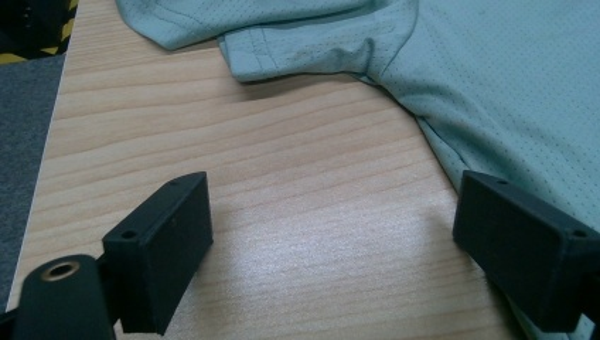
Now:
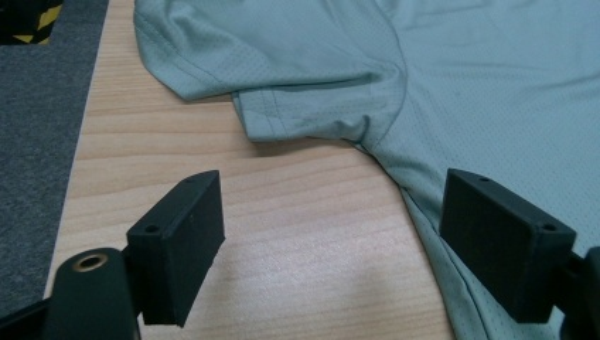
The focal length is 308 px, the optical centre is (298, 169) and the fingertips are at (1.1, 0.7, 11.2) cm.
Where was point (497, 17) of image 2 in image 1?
out of view
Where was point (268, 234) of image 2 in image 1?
[261, 185]
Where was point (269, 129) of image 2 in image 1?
[257, 66]
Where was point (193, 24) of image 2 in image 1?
out of view
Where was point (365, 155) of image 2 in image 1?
[373, 87]
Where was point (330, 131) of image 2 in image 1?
[328, 61]
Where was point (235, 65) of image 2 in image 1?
[217, 5]
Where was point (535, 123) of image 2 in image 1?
[587, 34]
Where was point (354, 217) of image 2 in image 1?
[364, 155]
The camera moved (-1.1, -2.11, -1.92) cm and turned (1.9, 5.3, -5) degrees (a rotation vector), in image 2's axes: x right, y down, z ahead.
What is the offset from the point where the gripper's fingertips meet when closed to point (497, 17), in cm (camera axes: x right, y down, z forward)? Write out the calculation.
Same point in image 1: out of view, so can't triangulate
Depth by eye ≈ 22.9 cm
Right of the camera ≈ 15.0 cm
Down from the camera ≈ -11.4 cm
Offset = (right, down, depth) − fingertips = (15.0, -11.4, 22.9) − (1.1, 0.7, 11.2) = (13.9, -12.1, 11.7) cm
Between the fingers? no
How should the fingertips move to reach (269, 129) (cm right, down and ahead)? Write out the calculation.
Same point in image 1: (257, 66)
Lens distortion: small
With the camera's turn undone = (257, 66) rotated by (-1.9, -5.3, 5) degrees = (237, 71)
Disparity in y = 71 − 129 = -58 px
Pixels from centre = 71 − 169 = -98 px
Depth = (focal length × move down − pixels from centre × move ahead) / disparity = (308 × (-2.11) − (-98) × (-1.92)) / (-58) = (-649.88 − 188.16) / (-58) = -838.04 / (-58) = 14.4 cm
Right of the camera = (x − centre x) × depth / focal length = (269 − 298) × 14.4 / 308 = -1.4 cm
Down from the camera = (y − centre y) × depth / focal length = (129 − 169) × 14.4 / 308 = -1.9 cm
Offset = (right, down, depth) − fingertips = (-1.4, -1.9, 14.4) − (1.1, 0.7, 11.2) = (-2.5, -2.6, 3.2) cm
Between the fingers? no
